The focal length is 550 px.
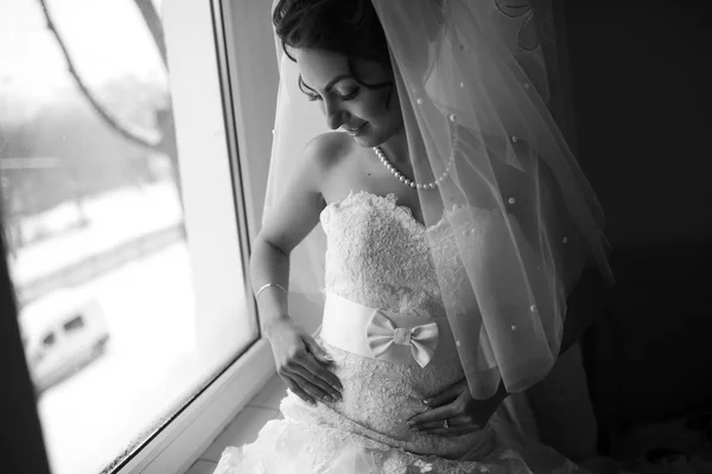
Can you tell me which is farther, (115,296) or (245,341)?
(245,341)

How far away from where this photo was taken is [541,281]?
90 centimetres

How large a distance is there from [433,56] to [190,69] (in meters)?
0.93

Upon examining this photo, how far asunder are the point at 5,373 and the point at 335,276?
1.70ft

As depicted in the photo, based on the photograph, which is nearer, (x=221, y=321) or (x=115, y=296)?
(x=115, y=296)

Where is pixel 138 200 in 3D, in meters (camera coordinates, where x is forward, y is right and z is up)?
(1.38, -0.54, 0.09)

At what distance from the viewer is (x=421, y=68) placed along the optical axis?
2.72 ft

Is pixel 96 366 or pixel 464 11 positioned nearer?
pixel 464 11

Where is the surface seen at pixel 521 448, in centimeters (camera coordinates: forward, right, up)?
(111, 33, -43)

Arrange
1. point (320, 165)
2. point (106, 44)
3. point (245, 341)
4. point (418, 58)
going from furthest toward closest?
point (245, 341), point (106, 44), point (320, 165), point (418, 58)

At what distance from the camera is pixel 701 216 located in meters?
1.36

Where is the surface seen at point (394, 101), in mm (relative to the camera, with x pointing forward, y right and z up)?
(917, 64, 225)

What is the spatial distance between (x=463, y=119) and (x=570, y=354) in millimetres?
660

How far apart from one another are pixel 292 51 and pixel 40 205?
0.56 meters

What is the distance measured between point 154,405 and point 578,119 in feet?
4.10

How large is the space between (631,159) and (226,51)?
1.10 metres

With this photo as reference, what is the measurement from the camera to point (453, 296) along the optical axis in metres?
0.88

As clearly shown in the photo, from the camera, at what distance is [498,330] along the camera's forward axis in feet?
2.82

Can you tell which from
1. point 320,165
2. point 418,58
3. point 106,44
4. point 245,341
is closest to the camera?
point 418,58

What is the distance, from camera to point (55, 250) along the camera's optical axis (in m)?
1.09

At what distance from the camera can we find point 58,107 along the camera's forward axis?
1.09m

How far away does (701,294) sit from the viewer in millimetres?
1294

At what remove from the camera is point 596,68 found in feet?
4.44
